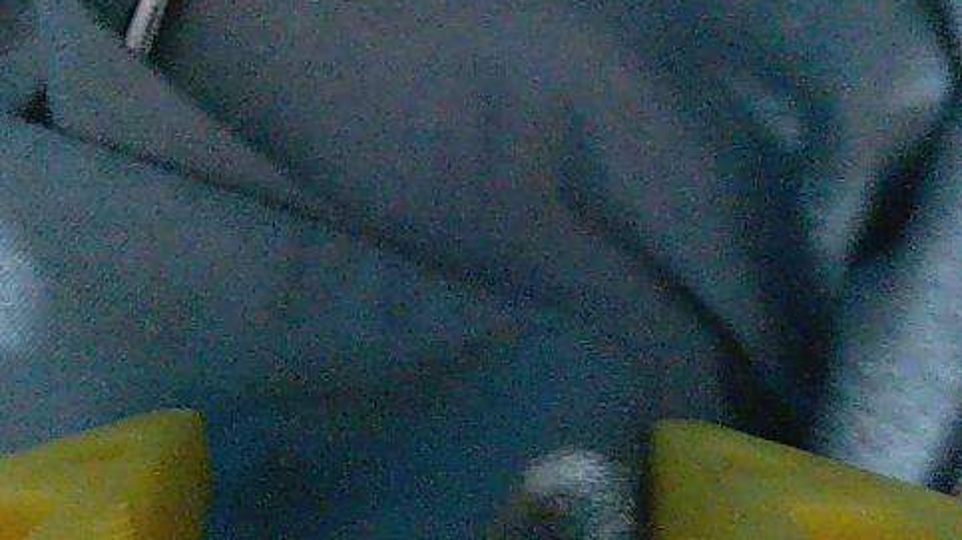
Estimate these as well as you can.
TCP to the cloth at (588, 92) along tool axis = 3.6 centimetres
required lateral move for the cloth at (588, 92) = right
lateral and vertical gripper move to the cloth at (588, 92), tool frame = 2.3 centimetres to the right, 3.3 centimetres up
